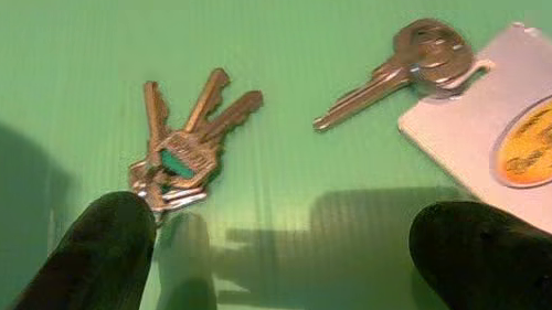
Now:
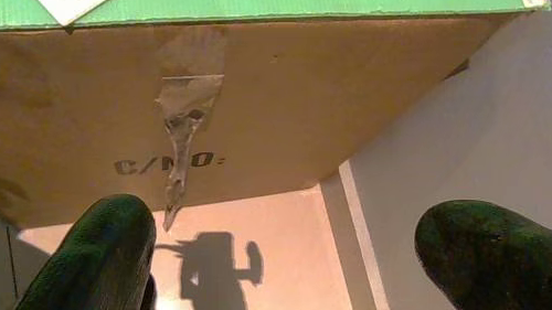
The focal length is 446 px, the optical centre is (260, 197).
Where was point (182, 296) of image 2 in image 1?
out of view
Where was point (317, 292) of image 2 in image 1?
out of view
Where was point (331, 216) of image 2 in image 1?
out of view
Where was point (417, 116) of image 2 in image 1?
out of view
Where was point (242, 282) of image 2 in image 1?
out of view
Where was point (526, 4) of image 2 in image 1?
out of view
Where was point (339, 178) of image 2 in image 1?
out of view
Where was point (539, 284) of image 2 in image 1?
on the gripper
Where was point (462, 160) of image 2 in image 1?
out of view
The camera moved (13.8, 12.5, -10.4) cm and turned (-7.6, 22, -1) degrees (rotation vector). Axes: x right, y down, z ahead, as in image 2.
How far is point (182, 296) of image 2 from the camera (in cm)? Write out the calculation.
Match in image 1: out of view, so can't triangulate
Depth by eye ≈ 69.6 cm
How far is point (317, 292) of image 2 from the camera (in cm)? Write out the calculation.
Match in image 1: out of view, so can't triangulate
Depth by eye ≈ 73.2 cm
